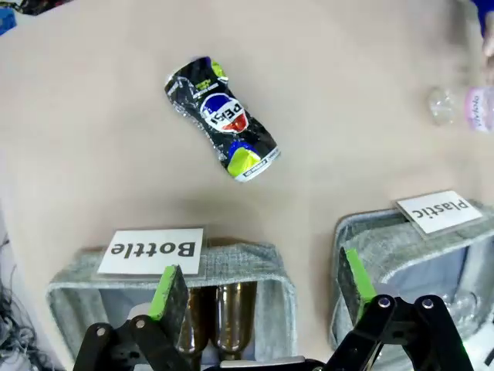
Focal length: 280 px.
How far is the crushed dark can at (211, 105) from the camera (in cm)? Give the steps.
Actual span ≈ 12.5 cm
Edge pixels: (183, 67), (259, 172)
Span in pixels = sqrt((259 - 183)^2 + (172 - 67)^2) = 130 px
Distance from the camera = focal length * actual span / span in pixels = 280 * 12.5 / 130 = 26.9 cm
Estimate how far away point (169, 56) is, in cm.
28.9
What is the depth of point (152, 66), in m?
0.289
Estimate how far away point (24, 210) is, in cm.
30.2
